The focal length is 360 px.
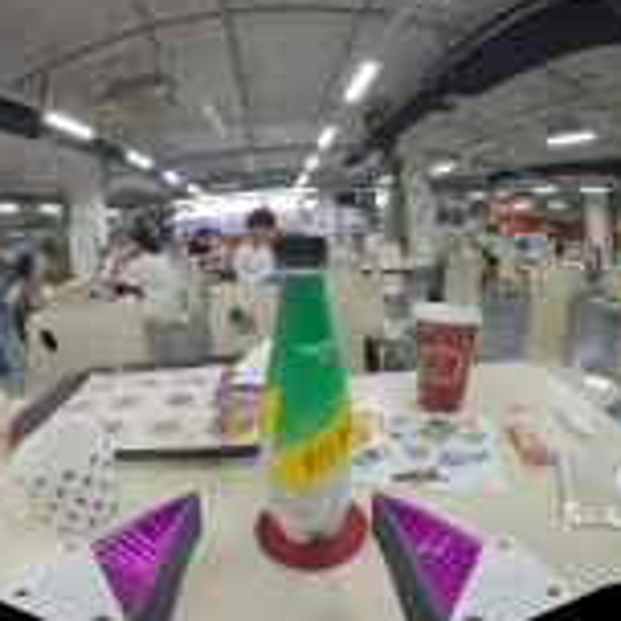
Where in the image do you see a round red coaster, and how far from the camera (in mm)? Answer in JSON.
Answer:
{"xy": [312, 541], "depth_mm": 223}

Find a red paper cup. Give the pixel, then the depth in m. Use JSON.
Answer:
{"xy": [447, 357], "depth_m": 0.399}

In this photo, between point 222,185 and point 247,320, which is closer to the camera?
point 247,320

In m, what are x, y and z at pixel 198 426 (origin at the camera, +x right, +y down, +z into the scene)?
(-0.133, 0.135, 0.390)

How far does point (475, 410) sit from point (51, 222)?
27.074ft

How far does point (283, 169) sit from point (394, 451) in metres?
8.06

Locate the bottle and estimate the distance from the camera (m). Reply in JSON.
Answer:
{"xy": [308, 410], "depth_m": 0.176}

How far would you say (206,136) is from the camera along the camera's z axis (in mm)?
6019

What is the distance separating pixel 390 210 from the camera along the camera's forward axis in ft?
22.31

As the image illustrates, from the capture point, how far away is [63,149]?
4681 millimetres

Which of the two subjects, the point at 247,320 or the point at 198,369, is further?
the point at 247,320

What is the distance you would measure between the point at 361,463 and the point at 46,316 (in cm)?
82.0

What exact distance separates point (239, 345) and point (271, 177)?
24.974 feet

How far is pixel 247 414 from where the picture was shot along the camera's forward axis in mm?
419

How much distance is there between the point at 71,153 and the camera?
5038 millimetres

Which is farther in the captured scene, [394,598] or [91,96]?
[91,96]

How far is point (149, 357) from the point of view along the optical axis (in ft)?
2.49

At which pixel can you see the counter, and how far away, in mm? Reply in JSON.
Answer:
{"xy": [279, 606], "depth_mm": 168}

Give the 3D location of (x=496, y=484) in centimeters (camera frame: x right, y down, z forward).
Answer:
(17.9, 15.4, 27.3)

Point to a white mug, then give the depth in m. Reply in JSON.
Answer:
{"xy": [67, 488], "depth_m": 0.188}

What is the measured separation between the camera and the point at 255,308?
770 mm

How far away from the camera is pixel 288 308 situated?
0.563 feet
